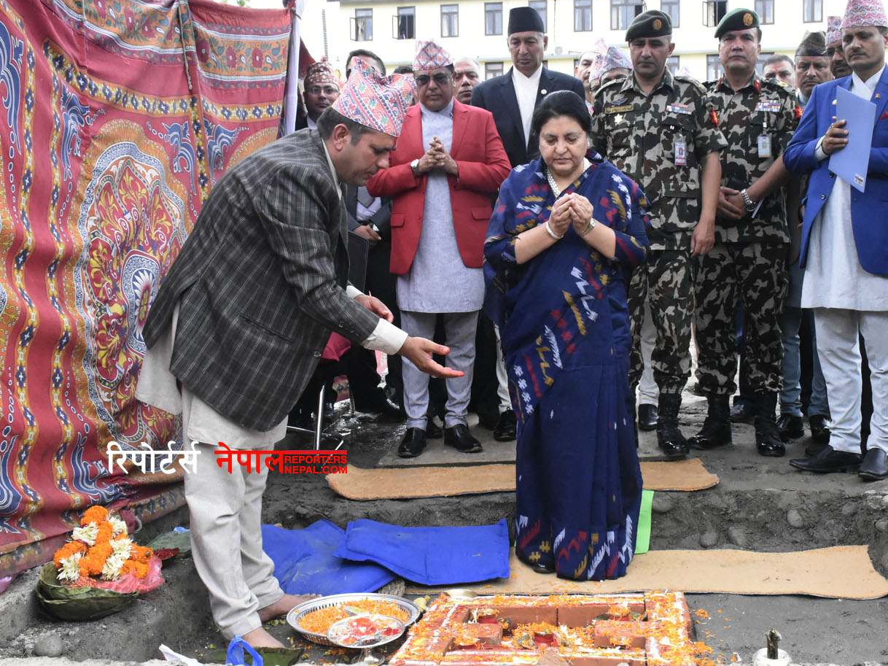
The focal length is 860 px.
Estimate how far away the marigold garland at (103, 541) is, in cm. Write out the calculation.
Opposite edges: (54, 554), (153, 554)
Real span: about 34.6 cm
Span in pixels = 153 - 54 = 99 px
Distance = focal length * real span / span in pixels = 860 * 34.6 / 99 = 300.6 cm
